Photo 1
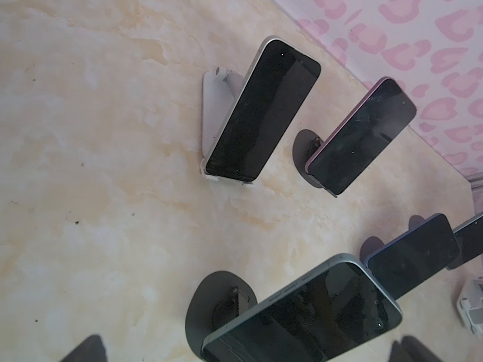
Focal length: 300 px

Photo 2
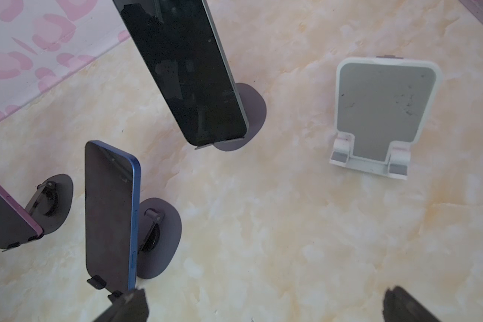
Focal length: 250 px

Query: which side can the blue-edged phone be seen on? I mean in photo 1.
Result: right
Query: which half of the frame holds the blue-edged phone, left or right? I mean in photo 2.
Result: left
